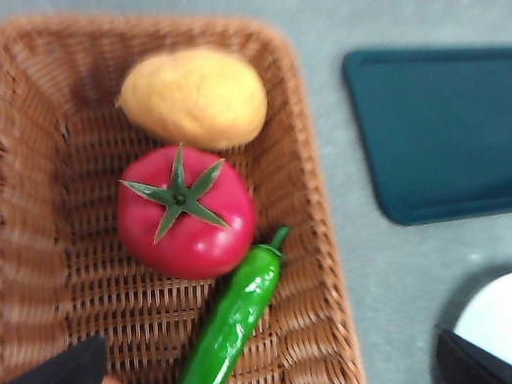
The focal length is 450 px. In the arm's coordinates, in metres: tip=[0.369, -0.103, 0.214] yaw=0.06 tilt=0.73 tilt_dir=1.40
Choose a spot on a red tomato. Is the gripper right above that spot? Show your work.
Red tomato: pixel (197, 249)
Where the gripper would land: (225, 376)
Error right in the image ≈ -0.020 m
Error up in the image ≈ 0.064 m
Image right, in the arm's axes = (cos(yaw), sin(yaw)) = (cos(0.06), sin(0.06)) = (0.998, 0.060)
Image up, in the arm's axes = (-sin(yaw), cos(yaw)) = (-0.060, 0.998)
Move = error right × image right + error up × image up = -0.020 × (0.998, 0.060) + 0.064 × (-0.060, 0.998) = (-0.024, 0.063) m
Goal = tip + move = (0.369, -0.103) + (-0.024, 0.063) = (0.345, -0.040) m
Distance to move = √((-0.024)² + 0.063²) = 0.067 m
Lined up (within 0.02 m)? 0.067 ≥ 0.02, so no
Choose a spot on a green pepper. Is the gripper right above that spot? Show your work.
Green pepper: pixel (243, 303)
Where the gripper would land: (225, 376)
Error right in the image ≈ 0.010 m
Error up in the image ≈ 0.043 m
Image right, in the arm's axes = (cos(yaw), sin(yaw)) = (cos(0.06), sin(0.06)) = (0.998, 0.060)
Image up, in the arm's axes = (-sin(yaw), cos(yaw)) = (-0.060, 0.998)
Move = error right × image right + error up × image up = 0.010 × (0.998, 0.060) + 0.043 × (-0.060, 0.998) = (0.007, 0.044) m
Goal = tip + move = (0.369, -0.103) + (0.007, 0.044) = (0.376, -0.059) m
Distance to move = √(0.007² + 0.044²) = 0.045 m
Lined up (within 0.02 m)? 0.045 ≥ 0.02, so no
